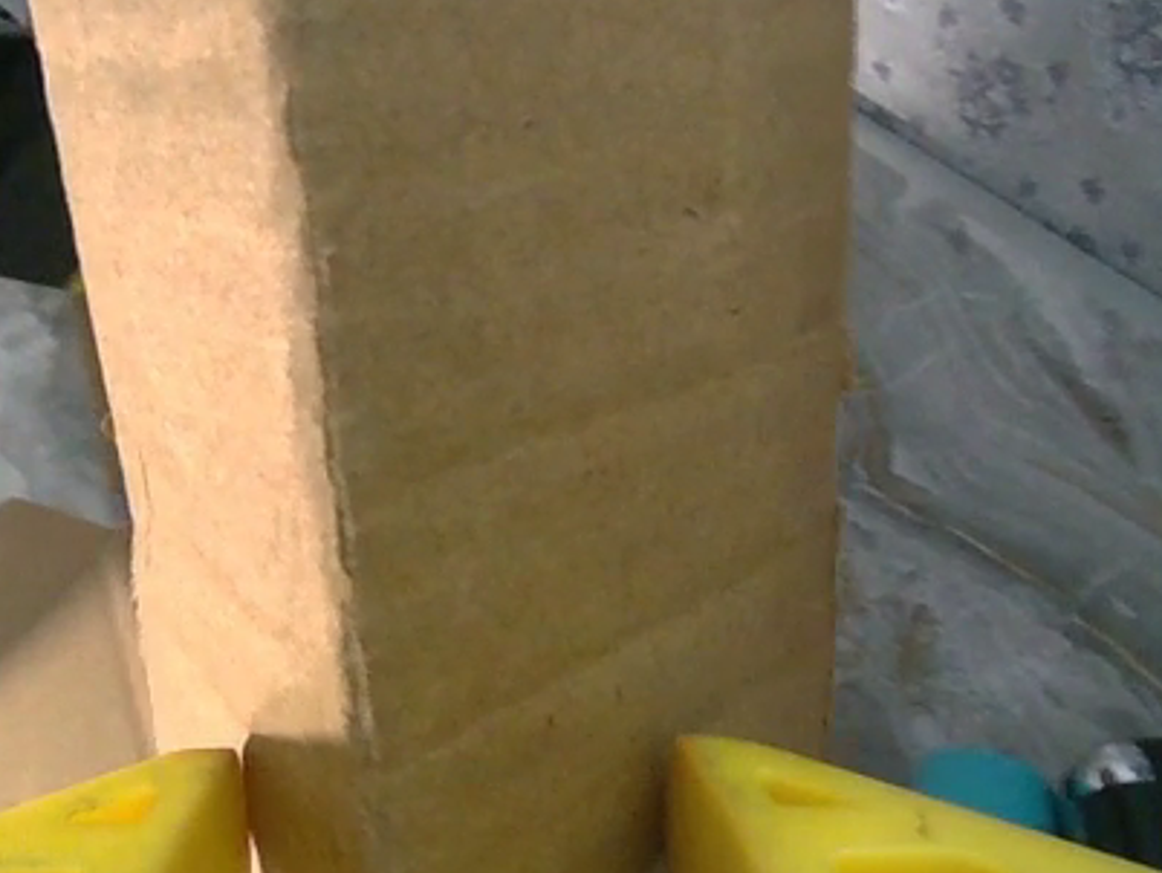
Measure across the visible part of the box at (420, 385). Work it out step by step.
Real size ~ 6.8 cm
Endpoints: (106, 379), (843, 394)
Size in the image = sqrt((843 - 106)**2 + (394 - 379)**2) = 737 px
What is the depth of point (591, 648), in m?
0.088
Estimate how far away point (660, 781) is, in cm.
9.7
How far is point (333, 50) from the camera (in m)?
0.065
